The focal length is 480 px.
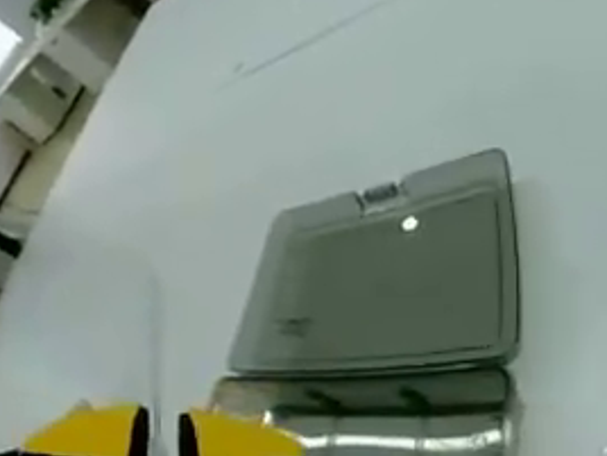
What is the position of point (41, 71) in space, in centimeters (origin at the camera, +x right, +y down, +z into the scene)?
(-258.8, -160.4, 414.2)

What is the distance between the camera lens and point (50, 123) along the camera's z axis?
422.1 cm

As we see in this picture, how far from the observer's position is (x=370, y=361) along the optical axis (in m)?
0.226

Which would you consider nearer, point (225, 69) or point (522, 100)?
point (522, 100)

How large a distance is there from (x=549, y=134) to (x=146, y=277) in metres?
0.375

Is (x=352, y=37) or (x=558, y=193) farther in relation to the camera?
(x=352, y=37)

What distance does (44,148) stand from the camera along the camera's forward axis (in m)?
4.284

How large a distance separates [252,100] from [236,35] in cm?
19.8

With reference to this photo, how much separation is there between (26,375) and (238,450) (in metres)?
0.527

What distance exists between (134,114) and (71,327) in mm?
392

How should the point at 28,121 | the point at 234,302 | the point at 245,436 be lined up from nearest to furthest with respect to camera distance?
the point at 245,436
the point at 234,302
the point at 28,121

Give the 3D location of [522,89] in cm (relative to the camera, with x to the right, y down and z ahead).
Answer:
(15.3, -8.6, 29.2)

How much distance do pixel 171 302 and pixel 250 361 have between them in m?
0.160

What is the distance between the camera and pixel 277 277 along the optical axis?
30.8 cm

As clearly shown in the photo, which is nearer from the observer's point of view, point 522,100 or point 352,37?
point 522,100

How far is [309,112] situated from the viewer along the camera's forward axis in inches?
17.03

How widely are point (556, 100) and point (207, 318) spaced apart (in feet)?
0.974

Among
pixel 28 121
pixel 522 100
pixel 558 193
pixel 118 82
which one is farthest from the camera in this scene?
pixel 28 121

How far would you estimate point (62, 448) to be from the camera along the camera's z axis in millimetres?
76

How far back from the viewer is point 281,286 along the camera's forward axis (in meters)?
0.302

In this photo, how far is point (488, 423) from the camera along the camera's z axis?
0.205m

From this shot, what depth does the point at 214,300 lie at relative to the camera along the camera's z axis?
374 millimetres

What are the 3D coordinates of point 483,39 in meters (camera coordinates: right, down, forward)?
(0.148, -0.138, 0.336)
